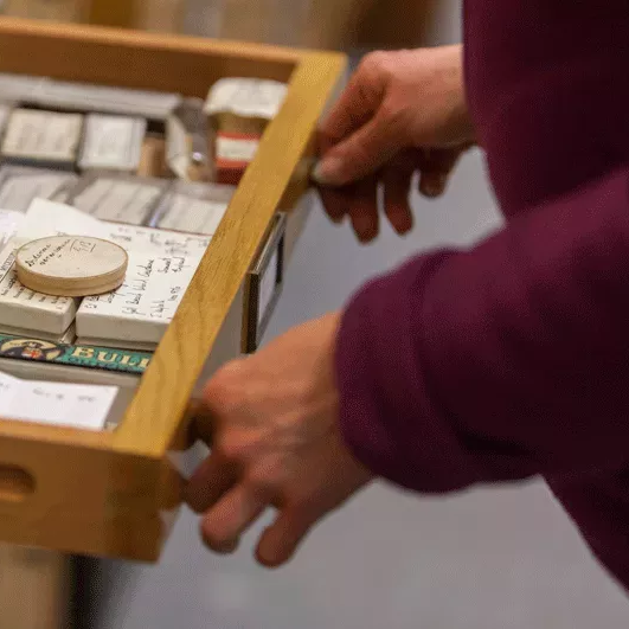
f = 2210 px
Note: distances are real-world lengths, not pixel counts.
Prompt: how far is it the spot at x=434, y=89 to the spot at x=232, y=383
Tell me briefly.
Response: Estimated: 0.4 meters.

Prompt: Estimate the distance from the camera to the spot at x=480, y=327. Tell me briefly.
Response: 1.1 meters or so.

Prompt: Estimate the real-world distance between the spot at x=480, y=327 and the drawer label holder at x=263, y=286. Answer in a sentence.
Response: My estimate is 0.3 meters.

Prompt: which is deeper the spot at x=232, y=383 or the drawer label holder at x=263, y=286
Answer in a sentence.
Response: The more distant is the drawer label holder at x=263, y=286.

Prompt: How far off is the round wooden lid at x=71, y=265 from whoever took this picture? Tell me briefly.
Response: Around 1.3 meters.

Prompt: In terms of distance from the camera, does the spot at x=39, y=528 exceed the spot at x=434, y=89?
Response: Nope

Prompt: what's the real distance the spot at x=39, y=528 to the round wooden lid at x=71, y=265
Answer in a sentence.
Response: I'd say 0.2 meters.

